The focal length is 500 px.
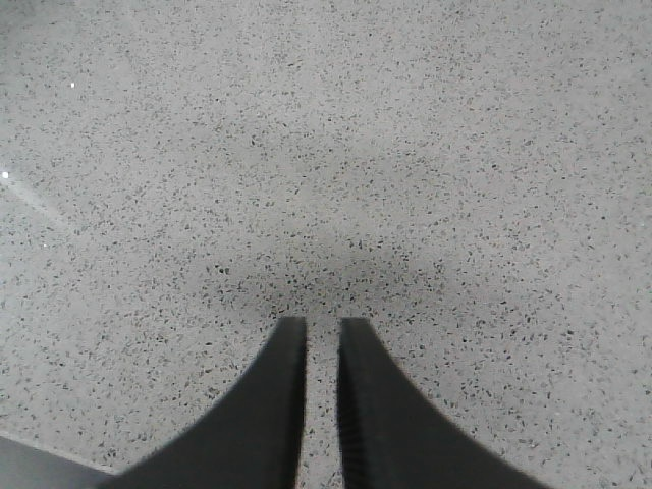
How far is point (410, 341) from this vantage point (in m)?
0.28

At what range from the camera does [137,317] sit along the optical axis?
297 mm

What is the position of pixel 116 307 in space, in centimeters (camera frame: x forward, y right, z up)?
(30.1, -12.3, -4.4)

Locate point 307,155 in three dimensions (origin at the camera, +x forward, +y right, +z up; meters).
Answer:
(0.334, -0.010, 0.052)

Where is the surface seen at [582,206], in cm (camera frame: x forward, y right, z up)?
(30.6, 15.7, 1.6)

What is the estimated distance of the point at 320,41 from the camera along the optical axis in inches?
14.70

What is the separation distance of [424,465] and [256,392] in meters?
0.03

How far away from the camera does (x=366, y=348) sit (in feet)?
0.34

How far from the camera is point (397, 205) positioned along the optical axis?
1.032 feet

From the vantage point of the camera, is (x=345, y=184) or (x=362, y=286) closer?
(x=362, y=286)

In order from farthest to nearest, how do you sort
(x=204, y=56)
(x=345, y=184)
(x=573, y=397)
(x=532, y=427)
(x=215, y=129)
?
(x=204, y=56)
(x=215, y=129)
(x=345, y=184)
(x=573, y=397)
(x=532, y=427)

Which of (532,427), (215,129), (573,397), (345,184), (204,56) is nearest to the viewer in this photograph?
(532,427)

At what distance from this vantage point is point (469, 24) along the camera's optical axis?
0.37 meters

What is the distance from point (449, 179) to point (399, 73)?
9.1 cm

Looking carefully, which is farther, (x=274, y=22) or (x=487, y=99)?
(x=274, y=22)

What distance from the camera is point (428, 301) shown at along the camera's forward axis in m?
0.29

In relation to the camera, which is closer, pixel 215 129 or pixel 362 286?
pixel 362 286

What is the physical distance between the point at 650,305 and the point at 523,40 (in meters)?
0.20

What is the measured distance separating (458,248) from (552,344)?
72 mm

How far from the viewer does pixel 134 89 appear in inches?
14.47

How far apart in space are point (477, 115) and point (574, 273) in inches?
4.71

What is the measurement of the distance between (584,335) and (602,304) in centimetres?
2.2

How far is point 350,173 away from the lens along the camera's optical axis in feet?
1.07
